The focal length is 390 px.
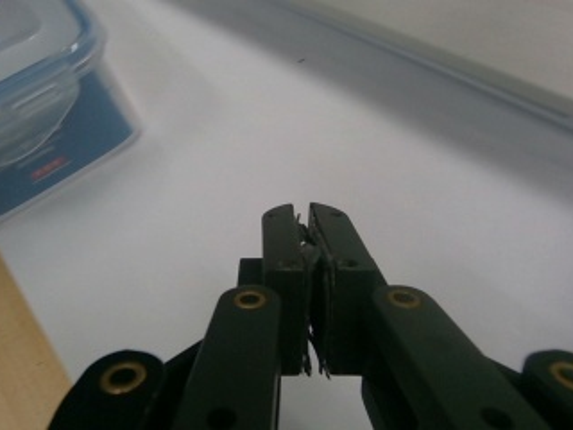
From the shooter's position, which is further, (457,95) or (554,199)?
(457,95)

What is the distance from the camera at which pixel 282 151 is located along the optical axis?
212mm

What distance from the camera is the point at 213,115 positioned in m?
0.23

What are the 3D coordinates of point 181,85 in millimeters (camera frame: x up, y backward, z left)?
(85, -252, 69)

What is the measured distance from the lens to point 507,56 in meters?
0.20

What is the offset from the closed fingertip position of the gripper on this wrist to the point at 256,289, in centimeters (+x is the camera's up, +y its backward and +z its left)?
(-0.8, 3.8, 0.9)

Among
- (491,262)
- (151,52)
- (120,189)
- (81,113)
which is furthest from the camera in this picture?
(151,52)

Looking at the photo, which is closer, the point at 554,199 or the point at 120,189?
the point at 554,199

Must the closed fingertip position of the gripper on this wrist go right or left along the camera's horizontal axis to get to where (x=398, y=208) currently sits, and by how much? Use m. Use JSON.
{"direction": "right", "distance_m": 0.049}

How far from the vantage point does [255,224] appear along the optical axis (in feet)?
0.62

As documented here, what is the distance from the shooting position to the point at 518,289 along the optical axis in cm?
15.9

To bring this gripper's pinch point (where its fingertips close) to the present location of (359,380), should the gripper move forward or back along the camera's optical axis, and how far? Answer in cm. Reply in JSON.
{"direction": "forward", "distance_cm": 3.8}

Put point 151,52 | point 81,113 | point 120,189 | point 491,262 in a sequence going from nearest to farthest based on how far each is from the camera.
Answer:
point 491,262
point 81,113
point 120,189
point 151,52

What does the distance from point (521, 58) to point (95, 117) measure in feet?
0.72

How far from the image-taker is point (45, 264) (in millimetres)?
194

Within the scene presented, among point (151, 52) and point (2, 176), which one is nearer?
point (2, 176)

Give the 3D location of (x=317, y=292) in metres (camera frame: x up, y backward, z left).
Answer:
(-0.017, -0.087, -0.007)

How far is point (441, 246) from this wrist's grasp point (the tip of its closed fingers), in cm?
8.8

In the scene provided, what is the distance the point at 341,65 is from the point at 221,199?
11.4 centimetres

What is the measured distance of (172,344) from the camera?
0.543 ft

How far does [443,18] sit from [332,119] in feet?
0.29

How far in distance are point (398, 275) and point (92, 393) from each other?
139 millimetres

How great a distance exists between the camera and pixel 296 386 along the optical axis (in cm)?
15.1

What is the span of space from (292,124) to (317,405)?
0.14 m

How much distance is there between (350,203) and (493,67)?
10.3 centimetres

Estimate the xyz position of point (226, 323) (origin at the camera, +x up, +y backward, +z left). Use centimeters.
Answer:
(-1.8, -6.5, 1.0)

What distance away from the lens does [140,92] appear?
0.25 m
